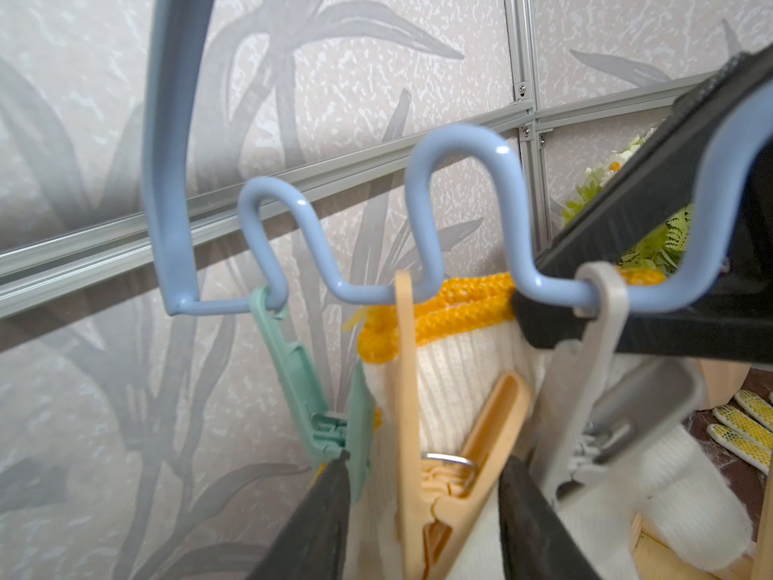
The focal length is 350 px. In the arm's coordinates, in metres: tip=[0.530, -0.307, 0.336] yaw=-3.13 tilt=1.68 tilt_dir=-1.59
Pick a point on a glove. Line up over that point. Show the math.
Glove: at (465, 376)
Spot straight below the gripper: (423, 474)
Offset right in the image ≈ 0.017 m
Offset up in the image ≈ 0.007 m
Image right, in the arm's axes = (cos(yaw), sin(yaw)) = (cos(-3.13), sin(-3.13)) = (-1.000, -0.012)
Image up, in the arm's axes = (-sin(yaw), cos(yaw)) = (0.012, -1.000)
Move = offset right * image right + offset up * image up = 0.017 * (-1.000, -0.012) + 0.007 * (0.012, -1.000) = (-0.017, -0.007) m
Goal = tip + move = (0.530, -0.307) + (-0.017, -0.007) = (0.513, -0.314) m
Length of the move = sqrt((-0.017)^2 + (-0.007)^2) = 0.018 m
Lined up already (within 0.02 m)? 0.018 < 0.02, so yes
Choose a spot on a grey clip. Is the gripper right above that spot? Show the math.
Grey clip: at (597, 355)
Spot straight below the gripper: (423, 474)
Offset right in the image ≈ 0.047 m
Offset up in the image ≈ -0.005 m (measured in the arm's xy plane; from this camera angle, the point appears above the landing spot)
Image right, in the arm's axes = (cos(yaw), sin(yaw)) = (cos(-3.13), sin(-3.13)) = (-1.000, -0.012)
Image up, in the arm's axes = (-sin(yaw), cos(yaw)) = (0.012, -1.000)
Move = offset right * image right + offset up * image up = 0.047 * (-1.000, -0.012) + (-0.005) * (0.012, -1.000) = (-0.047, 0.004) m
Goal = tip + move = (0.530, -0.307) + (-0.047, 0.004) = (0.483, -0.303) m
Length of the move = sqrt((-0.047)^2 + 0.004^2) = 0.047 m
Lined up (within 0.02 m)? 0.047 >= 0.02, so no
